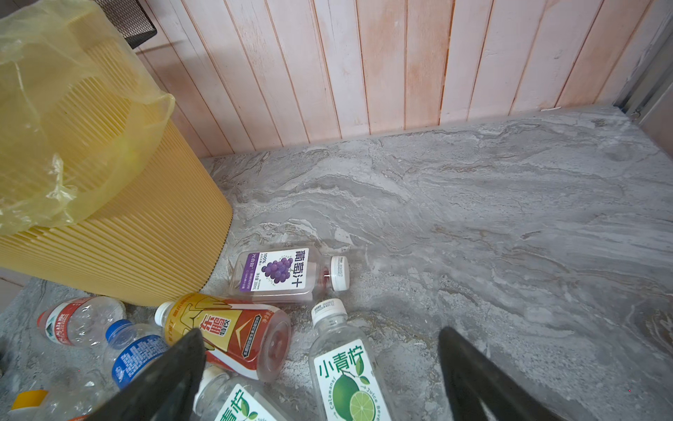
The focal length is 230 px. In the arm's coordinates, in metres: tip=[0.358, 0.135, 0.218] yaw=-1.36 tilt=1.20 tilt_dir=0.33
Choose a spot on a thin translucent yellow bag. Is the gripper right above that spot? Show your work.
Thin translucent yellow bag: pixel (85, 108)
Spot straight below the gripper: (368, 387)
Gap right in the image ~ -0.197 m
Gap up in the image ~ 0.174 m
Image right, in the arm's axes = (cos(yaw), sin(yaw)) = (cos(-1.36), sin(-1.36)) = (0.209, -0.978)
Image up, in the arm's axes = (-sin(yaw), cos(yaw)) = (0.978, 0.209)
Move = gap right * image right + gap up * image up = -0.197 * (0.209, -0.978) + 0.174 * (0.978, 0.209) = (0.129, 0.229) m
Goal = tip + move = (0.358, 0.135) + (0.129, 0.229) = (0.487, 0.364) m
Length of the move = sqrt(0.129**2 + 0.229**2) = 0.263 m
Lined up (within 0.02 m)? 0.263 >= 0.02, so no
